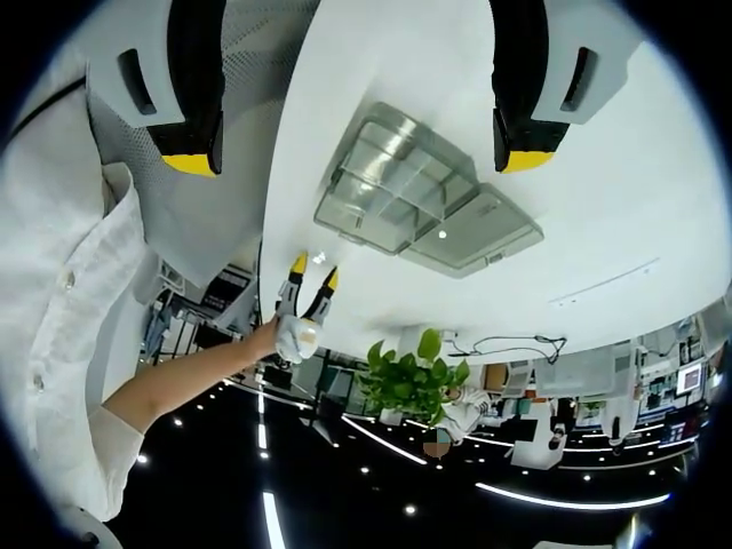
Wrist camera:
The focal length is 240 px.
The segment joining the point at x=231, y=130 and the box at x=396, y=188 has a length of 7.3 inches.
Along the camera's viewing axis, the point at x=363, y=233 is 11.9 inches out.
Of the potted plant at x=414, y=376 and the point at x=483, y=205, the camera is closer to the point at x=483, y=205.
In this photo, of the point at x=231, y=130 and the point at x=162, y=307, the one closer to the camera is the point at x=231, y=130.
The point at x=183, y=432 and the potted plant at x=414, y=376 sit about 168.2 inches from each other.
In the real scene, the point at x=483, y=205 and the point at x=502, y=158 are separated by 5.7 inches, point to point.
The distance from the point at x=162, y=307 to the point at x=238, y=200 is 104.0 inches.
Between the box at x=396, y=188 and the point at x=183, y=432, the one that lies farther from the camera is the point at x=183, y=432.
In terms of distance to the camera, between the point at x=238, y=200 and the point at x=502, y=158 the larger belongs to the point at x=238, y=200.
